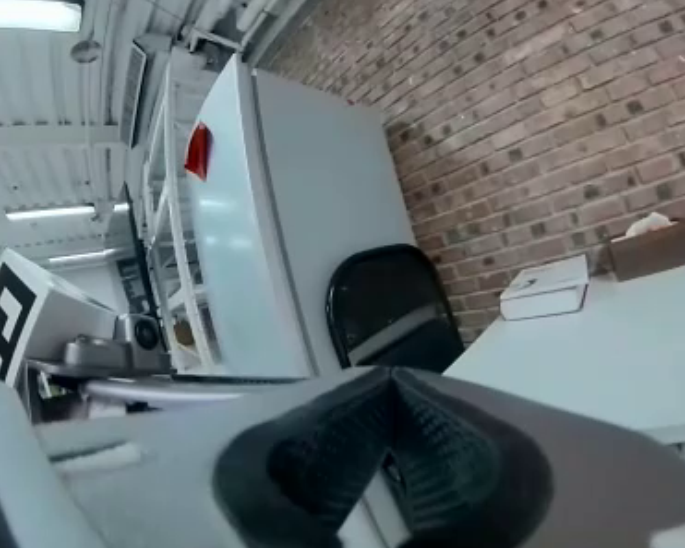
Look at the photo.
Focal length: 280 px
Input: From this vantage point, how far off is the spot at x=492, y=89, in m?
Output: 0.670
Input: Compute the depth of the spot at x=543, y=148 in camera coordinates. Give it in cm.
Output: 61.2
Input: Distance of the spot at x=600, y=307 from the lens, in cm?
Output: 41.0
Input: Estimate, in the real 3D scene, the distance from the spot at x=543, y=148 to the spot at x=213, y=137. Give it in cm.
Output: 93.3
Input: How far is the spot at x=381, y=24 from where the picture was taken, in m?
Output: 0.895
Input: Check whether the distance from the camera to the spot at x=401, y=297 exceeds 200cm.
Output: no
